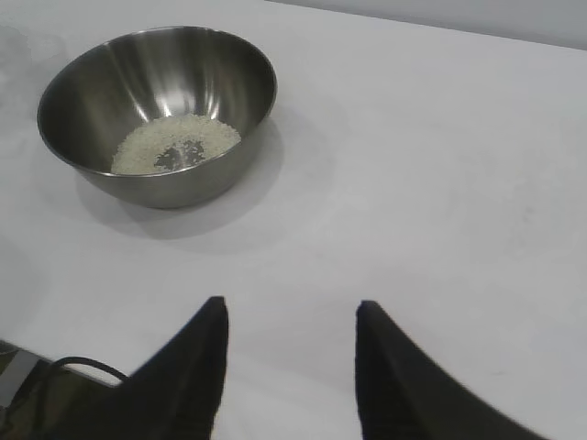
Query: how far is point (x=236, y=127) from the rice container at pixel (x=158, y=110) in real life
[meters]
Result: 0.067 m
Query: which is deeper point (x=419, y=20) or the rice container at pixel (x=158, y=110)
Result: point (x=419, y=20)
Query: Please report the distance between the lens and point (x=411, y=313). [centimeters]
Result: 27.9 cm
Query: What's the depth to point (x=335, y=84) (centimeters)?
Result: 42.0 cm
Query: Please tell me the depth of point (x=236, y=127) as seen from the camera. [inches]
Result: 14.7 in
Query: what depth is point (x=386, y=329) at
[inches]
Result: 4.1 in
